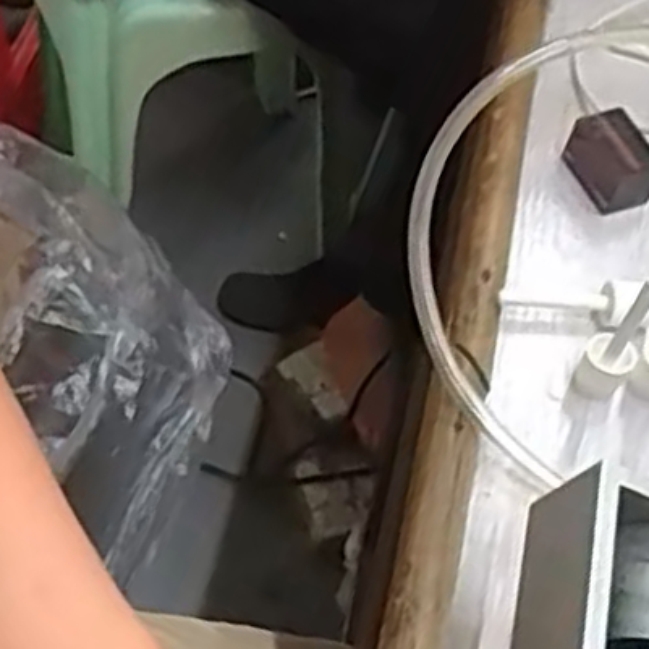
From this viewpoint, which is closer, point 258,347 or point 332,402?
point 332,402

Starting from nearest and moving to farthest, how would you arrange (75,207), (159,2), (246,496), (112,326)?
(112,326)
(75,207)
(159,2)
(246,496)

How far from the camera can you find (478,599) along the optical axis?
0.373 meters

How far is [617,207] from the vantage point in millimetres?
491

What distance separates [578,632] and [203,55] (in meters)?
0.822

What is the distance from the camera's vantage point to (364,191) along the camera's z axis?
1.345 metres

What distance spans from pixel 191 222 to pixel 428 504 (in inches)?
43.15

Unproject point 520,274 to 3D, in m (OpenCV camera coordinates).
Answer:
(0.083, -0.020, 0.467)

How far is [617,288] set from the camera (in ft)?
1.452

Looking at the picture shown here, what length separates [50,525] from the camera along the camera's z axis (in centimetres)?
28.0

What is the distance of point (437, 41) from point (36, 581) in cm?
72.3

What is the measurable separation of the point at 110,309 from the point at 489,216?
0.389 m

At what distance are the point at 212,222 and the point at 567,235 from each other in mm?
997

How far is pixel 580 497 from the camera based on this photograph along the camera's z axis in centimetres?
30.5

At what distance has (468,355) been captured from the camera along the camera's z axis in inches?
16.78

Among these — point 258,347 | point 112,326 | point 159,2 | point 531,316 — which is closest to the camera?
point 531,316

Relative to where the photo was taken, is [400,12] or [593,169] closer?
[593,169]

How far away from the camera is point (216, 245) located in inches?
55.79

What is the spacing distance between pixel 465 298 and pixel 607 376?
0.064 metres

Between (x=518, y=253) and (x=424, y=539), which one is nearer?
(x=424, y=539)

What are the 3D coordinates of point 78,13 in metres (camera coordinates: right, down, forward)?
(-0.228, -0.284, 1.010)

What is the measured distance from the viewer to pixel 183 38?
3.292 ft

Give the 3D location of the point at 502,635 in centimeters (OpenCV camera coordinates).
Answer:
(6.3, 11.0, 36.9)
